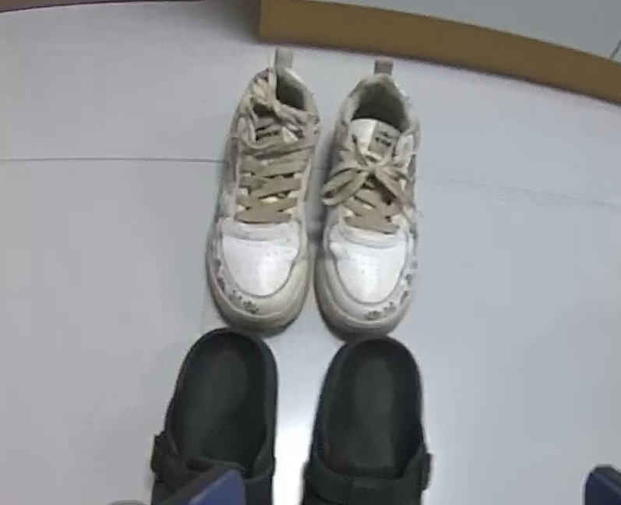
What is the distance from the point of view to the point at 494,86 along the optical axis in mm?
804

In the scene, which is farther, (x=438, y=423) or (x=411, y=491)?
(x=438, y=423)

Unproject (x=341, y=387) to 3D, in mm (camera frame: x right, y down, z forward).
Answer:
(28, 127, 531)

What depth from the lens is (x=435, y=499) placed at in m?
0.516

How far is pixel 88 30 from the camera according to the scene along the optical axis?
79.3cm

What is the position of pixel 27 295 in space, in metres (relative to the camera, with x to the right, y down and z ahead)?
(-0.317, 0.037, 0.586)

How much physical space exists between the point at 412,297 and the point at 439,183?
0.164 meters

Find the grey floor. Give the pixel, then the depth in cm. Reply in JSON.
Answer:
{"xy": [29, 256], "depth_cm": 60.8}

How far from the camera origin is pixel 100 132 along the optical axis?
2.292 feet

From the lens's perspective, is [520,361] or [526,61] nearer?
[520,361]

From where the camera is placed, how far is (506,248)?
665 mm

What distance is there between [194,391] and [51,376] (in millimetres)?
167

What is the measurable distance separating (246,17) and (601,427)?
0.745m

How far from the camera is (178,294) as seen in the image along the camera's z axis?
60.1 centimetres

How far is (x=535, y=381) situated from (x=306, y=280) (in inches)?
10.74

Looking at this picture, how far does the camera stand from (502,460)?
1.770 feet

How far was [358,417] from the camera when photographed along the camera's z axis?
1.701 feet
